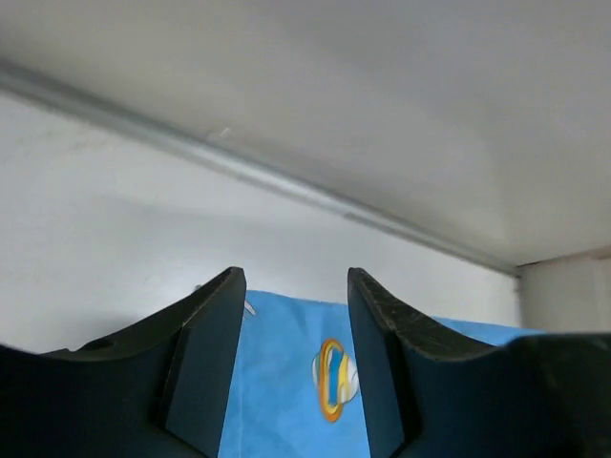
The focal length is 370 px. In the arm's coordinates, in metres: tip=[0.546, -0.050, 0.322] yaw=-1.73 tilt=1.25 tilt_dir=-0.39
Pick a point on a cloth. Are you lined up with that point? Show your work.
Cloth: at (293, 405)
Spot straight below the gripper: (139, 318)
Error right in the picture: about 0.191 m
Error up in the picture: about -0.100 m
Picture right, in the arm's axes = (cos(yaw), sin(yaw)) = (cos(-1.73), sin(-1.73)) = (-0.159, -0.987)
Picture up, in the arm's axes = (-sin(yaw), cos(yaw)) = (0.987, -0.159)
Move = error right * picture right + error up * picture up = 0.191 * (-0.159, -0.987) + (-0.100) * (0.987, -0.159) = (-0.129, -0.173) m
New position = tip + move = (0.546, -0.050) + (-0.129, -0.173) = (0.417, -0.223) m
Distance to move = sqrt((-0.129)^2 + (-0.173)^2) = 0.216 m
Lined up (within 0.02 m)? 0.216 >= 0.02, so no
